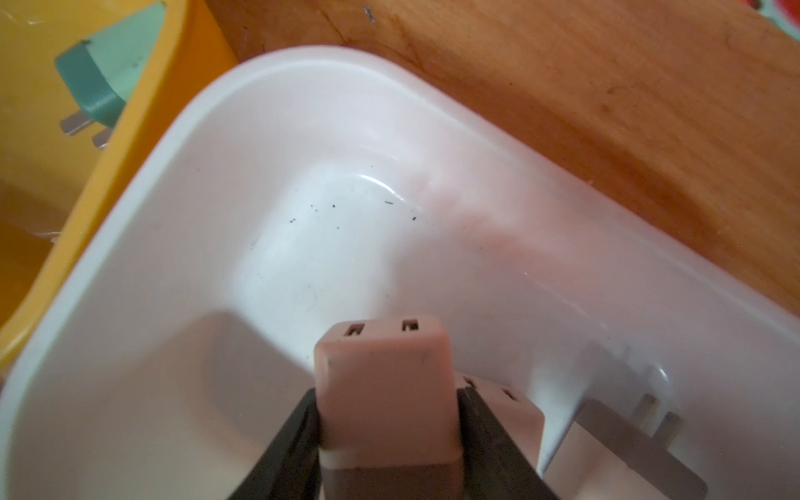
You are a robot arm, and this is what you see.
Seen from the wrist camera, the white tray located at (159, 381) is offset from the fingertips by 4 inches to the left.
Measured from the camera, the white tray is 4 inches away.
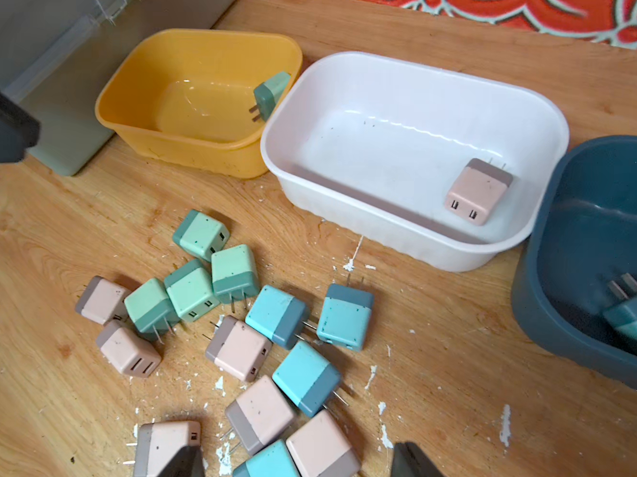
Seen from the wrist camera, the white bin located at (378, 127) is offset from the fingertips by 4 inches to the right.
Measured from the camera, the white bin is 15 inches away.
